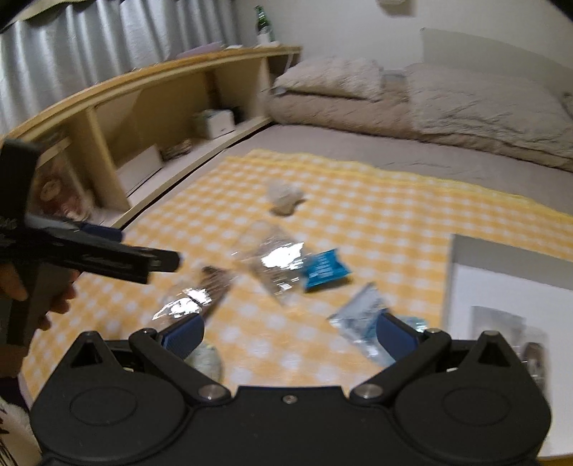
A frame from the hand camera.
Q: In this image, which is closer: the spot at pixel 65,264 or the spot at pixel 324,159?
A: the spot at pixel 65,264
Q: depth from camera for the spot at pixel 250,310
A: 0.325m
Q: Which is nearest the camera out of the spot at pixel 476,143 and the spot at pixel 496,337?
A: the spot at pixel 496,337
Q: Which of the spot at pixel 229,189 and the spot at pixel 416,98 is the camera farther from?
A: the spot at pixel 416,98
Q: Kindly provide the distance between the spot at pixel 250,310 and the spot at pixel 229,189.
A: 0.334m
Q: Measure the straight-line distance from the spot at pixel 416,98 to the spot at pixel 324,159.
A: 0.446m
